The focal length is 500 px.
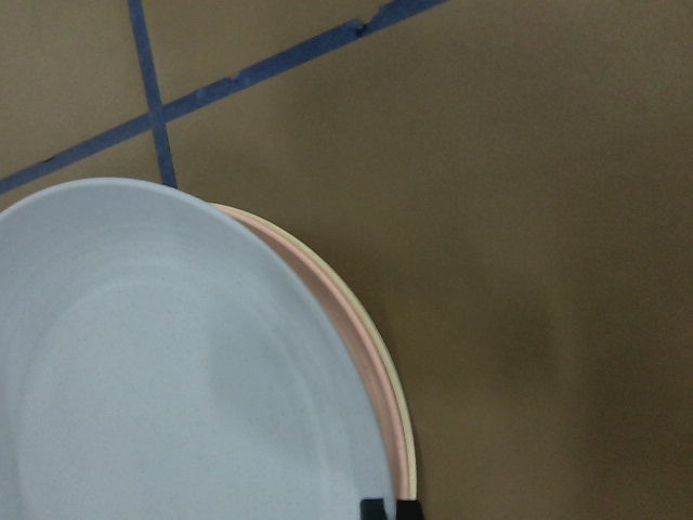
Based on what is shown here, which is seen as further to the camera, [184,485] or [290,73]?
[290,73]

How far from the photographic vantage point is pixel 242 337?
0.712ft

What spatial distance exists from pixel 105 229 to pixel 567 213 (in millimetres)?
193

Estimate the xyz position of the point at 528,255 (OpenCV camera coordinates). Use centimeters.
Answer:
(7.3, -0.1, 20.1)

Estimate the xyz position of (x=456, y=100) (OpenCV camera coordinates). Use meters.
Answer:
(0.046, -0.067, 0.211)

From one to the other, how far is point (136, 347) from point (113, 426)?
0.128ft

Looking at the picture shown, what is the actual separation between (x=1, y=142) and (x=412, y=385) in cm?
31.5

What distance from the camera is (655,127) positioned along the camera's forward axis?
0.598 feet

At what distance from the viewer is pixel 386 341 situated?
22.4cm

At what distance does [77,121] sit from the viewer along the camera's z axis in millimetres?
305

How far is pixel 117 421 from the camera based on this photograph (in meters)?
0.228

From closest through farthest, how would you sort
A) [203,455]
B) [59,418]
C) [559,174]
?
1. [559,174]
2. [203,455]
3. [59,418]

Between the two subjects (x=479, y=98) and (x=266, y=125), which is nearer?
(x=479, y=98)

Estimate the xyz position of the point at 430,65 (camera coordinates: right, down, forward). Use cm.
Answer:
(3.5, -8.3, 21.5)

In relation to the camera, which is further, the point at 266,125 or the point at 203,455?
the point at 266,125

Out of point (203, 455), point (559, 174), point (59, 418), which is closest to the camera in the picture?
point (559, 174)

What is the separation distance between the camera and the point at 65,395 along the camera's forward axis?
0.236 meters

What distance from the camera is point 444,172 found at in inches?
8.43

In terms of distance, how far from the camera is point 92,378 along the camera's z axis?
0.231 metres

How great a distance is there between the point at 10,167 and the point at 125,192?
0.187m

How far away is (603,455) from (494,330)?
6.1 cm

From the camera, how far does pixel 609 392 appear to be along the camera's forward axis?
0.626 ft

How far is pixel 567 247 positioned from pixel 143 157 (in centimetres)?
22.6
